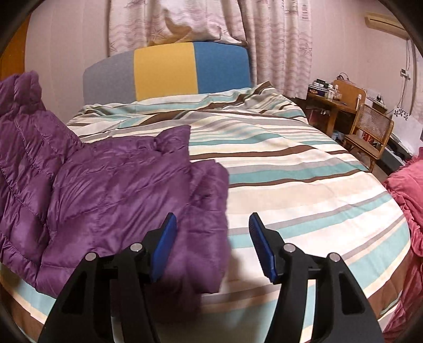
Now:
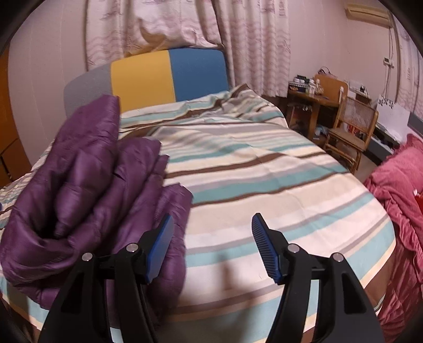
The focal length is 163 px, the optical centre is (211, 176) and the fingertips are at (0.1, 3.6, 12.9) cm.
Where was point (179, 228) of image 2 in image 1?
[222, 201]
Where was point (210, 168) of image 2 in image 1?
[242, 153]
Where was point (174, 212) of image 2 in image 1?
[214, 185]
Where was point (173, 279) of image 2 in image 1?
[217, 257]
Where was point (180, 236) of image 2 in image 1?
[223, 210]
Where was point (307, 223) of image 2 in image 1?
[340, 212]
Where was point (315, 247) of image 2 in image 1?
[348, 235]
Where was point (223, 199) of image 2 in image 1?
[259, 182]
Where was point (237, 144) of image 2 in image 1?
[269, 133]
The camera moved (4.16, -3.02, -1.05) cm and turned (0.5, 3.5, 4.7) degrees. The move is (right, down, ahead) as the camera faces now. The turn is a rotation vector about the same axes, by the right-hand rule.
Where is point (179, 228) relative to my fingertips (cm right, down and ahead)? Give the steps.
Match in image 1: (222, 201)
Lens distortion: small
Without the rotation = (222, 201) rotated by (-0.5, -3.5, -4.7) degrees = (214, 202)
Disparity in x = 214 - 179 = 35 px
Pixels from centre = 214 - 211 = 3 px
Depth = (focal length × move right - pixels from centre × move ahead) / disparity = (163 × 4.16 - 3 × (-1.05)) / 35 = (678.08 - (-3.15)) / 35 = 681.23 / 35 = 19.5 cm
Right of the camera ≈ -4.0 cm
Down from the camera ≈ 6.5 cm
Offset = (right, down, depth) - fingertips = (-4.0, 6.5, 19.5) - (0.1, 3.6, 12.9) = (-4.1, 2.9, 6.6) cm
Between the fingers? no
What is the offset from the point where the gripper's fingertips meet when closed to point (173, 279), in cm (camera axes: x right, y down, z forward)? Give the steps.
Match in image 1: (217, 257)
Lens distortion: too large to triangulate
Estimated depth ≈ 13.7 cm
Right of the camera ≈ -3.8 cm
Down from the camera ≈ 10.4 cm
Offset = (right, down, depth) - fingertips = (-3.8, 10.4, 13.7) - (0.1, 3.6, 12.9) = (-3.9, 6.8, 0.8) cm
Between the fingers? no
